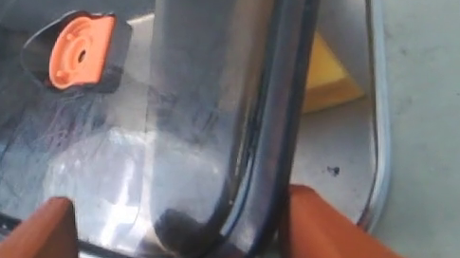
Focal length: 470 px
### A speaker who always confuses left and right asks for 'the right one' of the dark translucent lid at column 114, row 67 and the yellow cheese at column 331, row 86 in this picture. Which do they actually want, the yellow cheese at column 331, row 86 or the dark translucent lid at column 114, row 67?
The dark translucent lid

### Sweeping across the image from its left edge, which of the yellow cheese at column 331, row 86 or the dark translucent lid at column 114, row 67 would the gripper draw level with first?
The dark translucent lid

